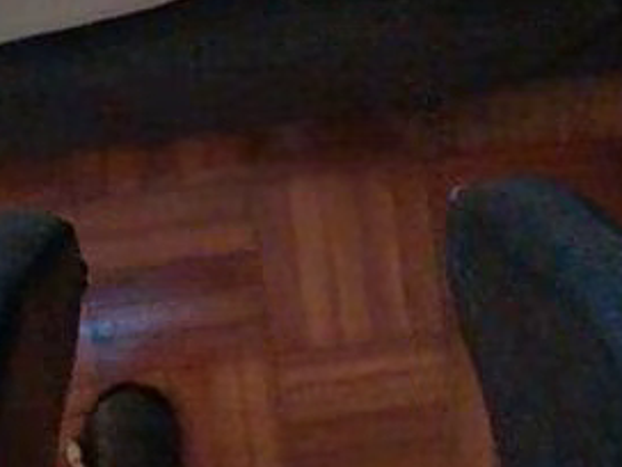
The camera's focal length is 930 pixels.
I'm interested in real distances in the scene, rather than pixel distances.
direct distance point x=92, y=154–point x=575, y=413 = 604 mm
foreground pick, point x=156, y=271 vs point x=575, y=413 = Point x=575, y=413
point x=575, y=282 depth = 73 mm
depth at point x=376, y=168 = 671 mm
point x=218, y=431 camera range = 656 mm
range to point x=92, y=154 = 646 mm
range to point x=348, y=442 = 666 mm
